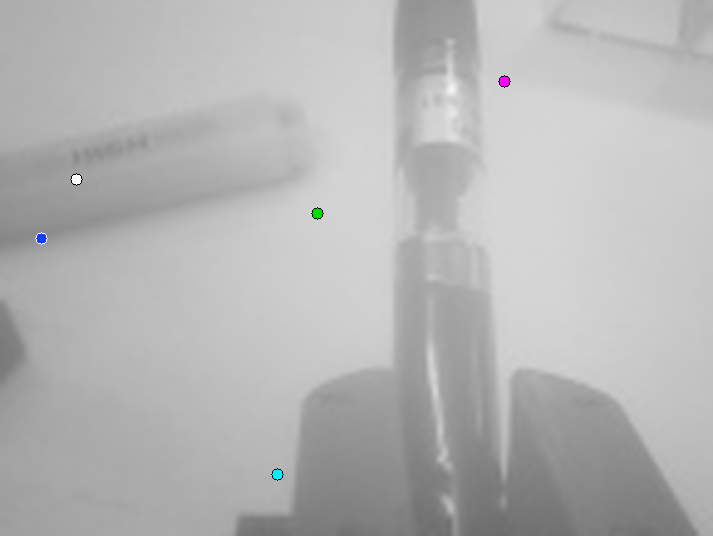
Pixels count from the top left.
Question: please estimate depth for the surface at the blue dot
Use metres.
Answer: 0.267 m

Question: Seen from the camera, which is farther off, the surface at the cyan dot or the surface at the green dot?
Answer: the surface at the green dot

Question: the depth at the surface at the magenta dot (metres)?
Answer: 0.300 m

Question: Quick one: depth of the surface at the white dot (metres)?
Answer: 0.265 m

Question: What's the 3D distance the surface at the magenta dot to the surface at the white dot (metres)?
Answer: 0.118 m

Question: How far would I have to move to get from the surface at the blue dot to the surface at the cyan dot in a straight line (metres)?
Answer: 0.101 m

